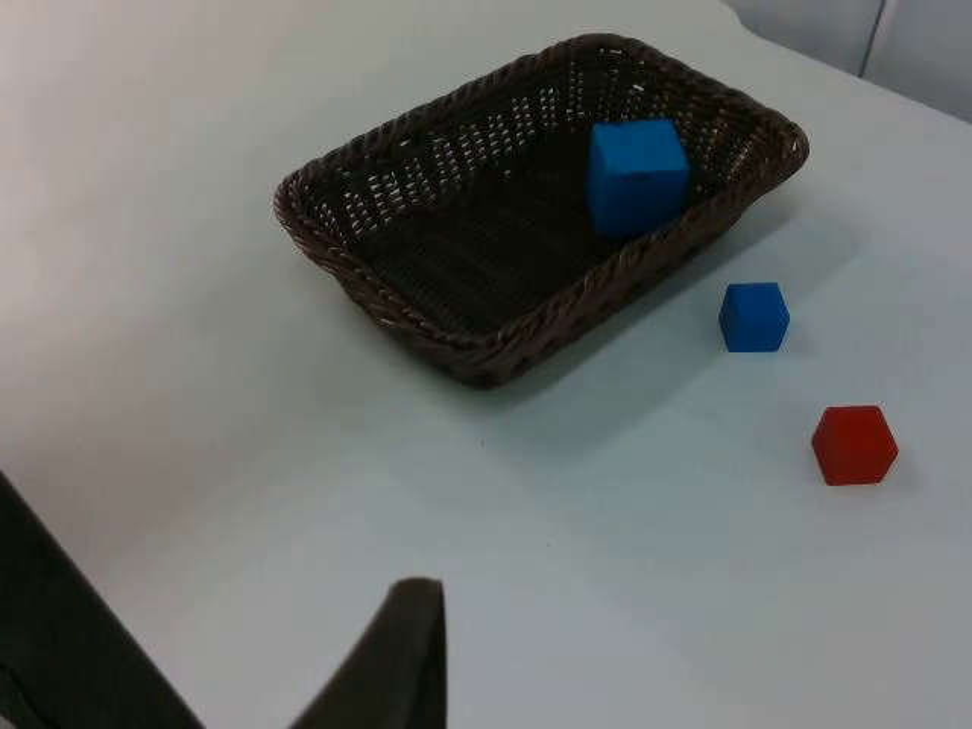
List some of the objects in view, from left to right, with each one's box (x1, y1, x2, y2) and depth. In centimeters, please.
1. brown wicker basket: [275, 35, 808, 387], 60.3 cm
2. blue cube: [586, 118, 690, 238], 55.0 cm
3. blue cube: [718, 282, 790, 352], 52.2 cm
4. red cube: [813, 406, 899, 486], 46.2 cm

